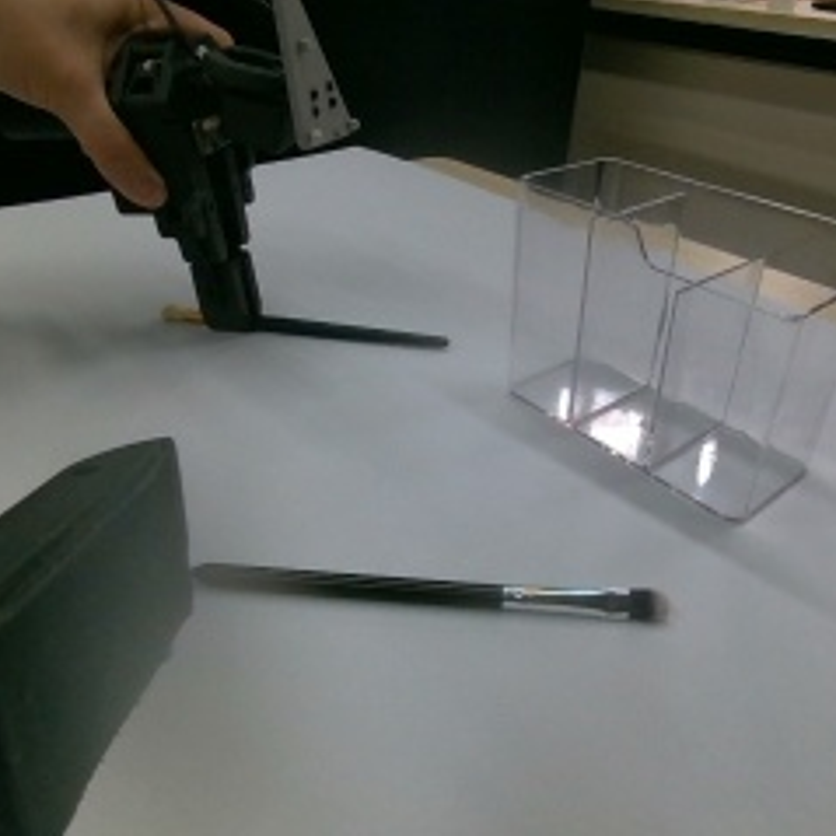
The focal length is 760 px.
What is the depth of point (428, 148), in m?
1.235
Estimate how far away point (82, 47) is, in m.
0.318
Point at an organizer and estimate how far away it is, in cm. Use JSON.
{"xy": [687, 285], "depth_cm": 25.8}
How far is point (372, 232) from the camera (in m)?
0.533
